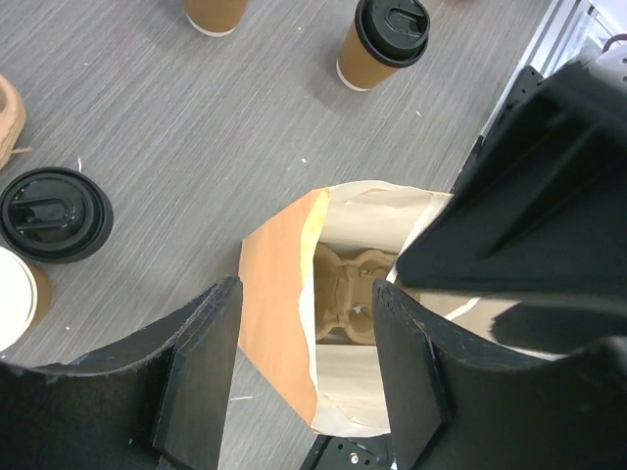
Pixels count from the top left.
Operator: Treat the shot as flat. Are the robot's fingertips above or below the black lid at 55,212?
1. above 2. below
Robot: 2
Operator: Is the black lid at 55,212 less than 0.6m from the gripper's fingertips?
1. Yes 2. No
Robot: 1
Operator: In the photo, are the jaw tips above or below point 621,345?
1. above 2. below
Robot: 1
